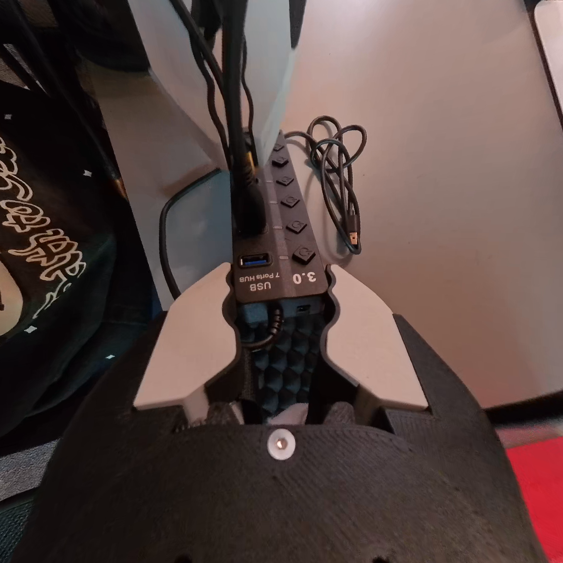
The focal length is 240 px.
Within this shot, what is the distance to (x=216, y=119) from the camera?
0.413 ft

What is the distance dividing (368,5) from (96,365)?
0.487 metres

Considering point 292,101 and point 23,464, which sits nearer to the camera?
point 292,101

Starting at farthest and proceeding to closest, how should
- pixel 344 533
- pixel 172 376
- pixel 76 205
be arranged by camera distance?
1. pixel 76 205
2. pixel 172 376
3. pixel 344 533

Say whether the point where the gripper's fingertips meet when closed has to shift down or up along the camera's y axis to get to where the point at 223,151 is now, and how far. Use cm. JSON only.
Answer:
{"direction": "up", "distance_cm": 6.5}

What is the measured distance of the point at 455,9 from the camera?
0.986ft

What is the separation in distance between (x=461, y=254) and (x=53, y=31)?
485 millimetres

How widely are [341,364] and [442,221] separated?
0.912 feet

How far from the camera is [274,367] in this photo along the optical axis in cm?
18.7

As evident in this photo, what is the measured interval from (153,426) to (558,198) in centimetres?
50.9

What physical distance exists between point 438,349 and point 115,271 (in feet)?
1.122

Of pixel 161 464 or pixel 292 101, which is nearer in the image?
pixel 161 464

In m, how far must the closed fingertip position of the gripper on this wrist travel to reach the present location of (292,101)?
0.198

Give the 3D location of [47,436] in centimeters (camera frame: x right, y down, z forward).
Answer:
(-24.4, 16.2, 24.7)

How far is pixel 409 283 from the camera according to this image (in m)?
0.256

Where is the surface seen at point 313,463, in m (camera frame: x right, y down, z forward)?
(0.006, 0.036, 0.047)

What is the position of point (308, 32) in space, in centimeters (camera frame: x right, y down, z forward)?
(2.8, -26.2, 24.8)

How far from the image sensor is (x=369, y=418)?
65 millimetres

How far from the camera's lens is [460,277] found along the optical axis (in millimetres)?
273

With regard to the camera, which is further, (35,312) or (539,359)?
(539,359)

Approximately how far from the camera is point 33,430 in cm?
23.8

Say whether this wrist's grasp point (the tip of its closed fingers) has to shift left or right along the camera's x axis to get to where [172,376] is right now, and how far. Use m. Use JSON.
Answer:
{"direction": "left", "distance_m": 0.031}

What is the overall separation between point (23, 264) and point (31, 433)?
197 mm

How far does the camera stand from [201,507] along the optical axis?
41 mm

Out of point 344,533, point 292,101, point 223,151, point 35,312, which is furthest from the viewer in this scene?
point 292,101

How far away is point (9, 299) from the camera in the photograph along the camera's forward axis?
0.147m

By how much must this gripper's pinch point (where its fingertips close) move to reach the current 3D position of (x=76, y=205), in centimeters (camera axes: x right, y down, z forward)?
(-17.9, -5.8, 6.2)
